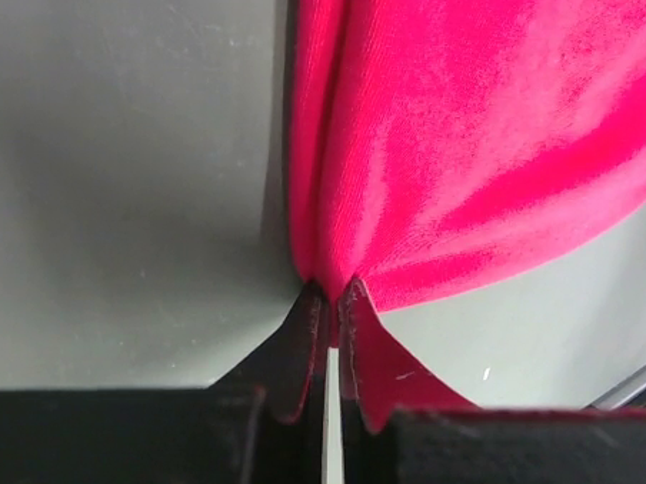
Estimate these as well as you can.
(1) Need depth of pixel (x=430, y=314) from the camera.
Solution: 19.8 cm
(2) checking depth order, pixel (x=236, y=64) or pixel (x=350, y=256) nearer the camera?
Solution: Pixel (x=236, y=64)
(3) Pixel (x=430, y=314) to pixel (x=236, y=64), how far?
Solution: 12.6 cm
(4) What's the depth of pixel (x=207, y=167) in this frame?
Solution: 10.8 cm
(5) what depth is pixel (x=87, y=52) at
Solution: 8.4 cm
